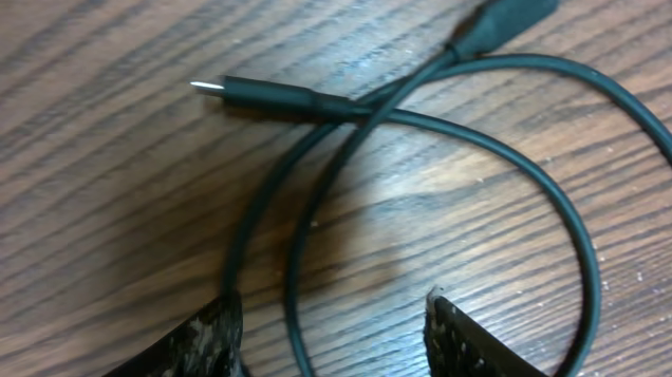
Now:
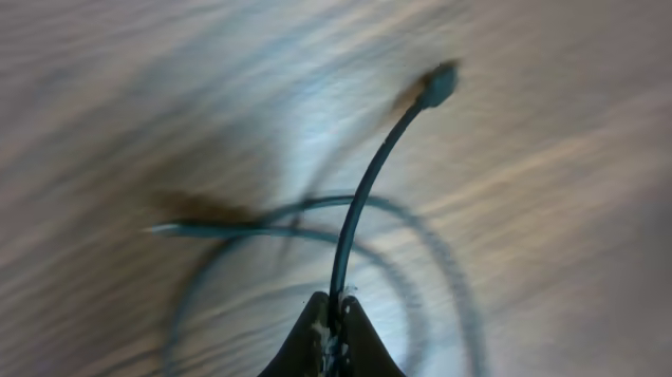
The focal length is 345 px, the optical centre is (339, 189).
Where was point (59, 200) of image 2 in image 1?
[85, 39]
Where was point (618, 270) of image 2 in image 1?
out of view
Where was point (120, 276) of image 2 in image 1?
[167, 161]
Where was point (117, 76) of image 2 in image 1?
out of view
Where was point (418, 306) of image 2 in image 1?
[601, 246]
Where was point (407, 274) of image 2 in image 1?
[587, 192]
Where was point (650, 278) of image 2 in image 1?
out of view
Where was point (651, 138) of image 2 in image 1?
out of view
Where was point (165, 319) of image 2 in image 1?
[227, 231]
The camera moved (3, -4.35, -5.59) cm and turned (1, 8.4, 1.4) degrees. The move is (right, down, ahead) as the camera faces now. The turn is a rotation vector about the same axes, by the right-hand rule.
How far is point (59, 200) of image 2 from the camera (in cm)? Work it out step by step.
In image 1: (85, 39)
Lens distortion: small
With the camera's turn undone = (85, 39) rotated by (-1, -8.4, -1.4) degrees = (-5, 34)
Disparity in y = 34 − 200 = -166 px
Pixels from centre = 34 − 189 = -155 px
Depth = (focal length × move down − pixels from centre × move ahead) ÷ disparity = (345 × (-4.35) − (-155) × (-5.59)) ÷ (-166) = (-1500.75 − 866.45) ÷ (-166) = -2367.2 ÷ (-166) = 14.3 cm
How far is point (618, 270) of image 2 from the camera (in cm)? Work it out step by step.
In image 1: out of view, so can't triangulate
Estimated depth ≈ 21.6 cm
